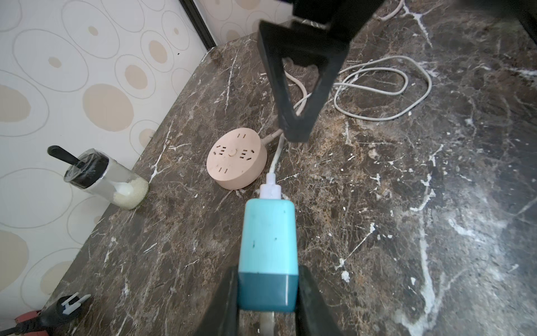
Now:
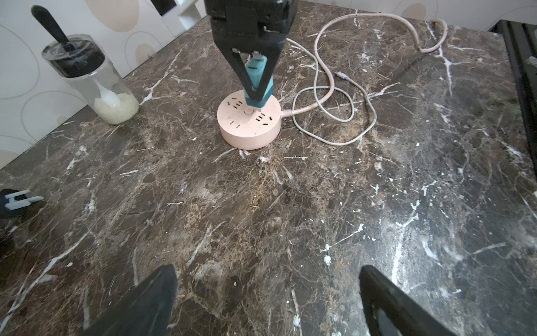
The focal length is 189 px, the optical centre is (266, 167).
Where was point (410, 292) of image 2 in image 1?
[451, 286]
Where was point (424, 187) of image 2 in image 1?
[431, 157]
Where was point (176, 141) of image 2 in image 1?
[182, 204]
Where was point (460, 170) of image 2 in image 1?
[468, 121]
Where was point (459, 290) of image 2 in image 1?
[516, 265]
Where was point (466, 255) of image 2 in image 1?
[511, 218]
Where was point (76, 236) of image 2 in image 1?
[118, 322]
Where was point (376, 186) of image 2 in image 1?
[377, 176]
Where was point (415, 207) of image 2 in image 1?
[427, 182]
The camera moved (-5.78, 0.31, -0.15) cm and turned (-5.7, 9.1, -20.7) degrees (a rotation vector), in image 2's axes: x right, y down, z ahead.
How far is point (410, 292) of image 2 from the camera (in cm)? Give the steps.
Match in image 1: (451, 286)
Lens distortion: small, but non-square pixels can throw off triangulation
Depth by eye ≈ 19.4 cm
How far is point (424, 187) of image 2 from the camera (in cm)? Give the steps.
Match in image 1: (431, 157)
Lens distortion: small
With the camera's turn undone = (431, 157) rotated by (5.7, -9.1, 20.7) degrees = (381, 188)
Shift in x = 381 - 424 = -43 px
Pixels from centre = 381 - 266 = 115 px
Depth = (focal length · move right - pixels from centre · move ahead) / shift = (189 · (-5.78) - 115 · (-0.15)) / (-43) = (-1092.42 - (-17.25)) / (-43) = -1075.17 / (-43) = 25.0 cm
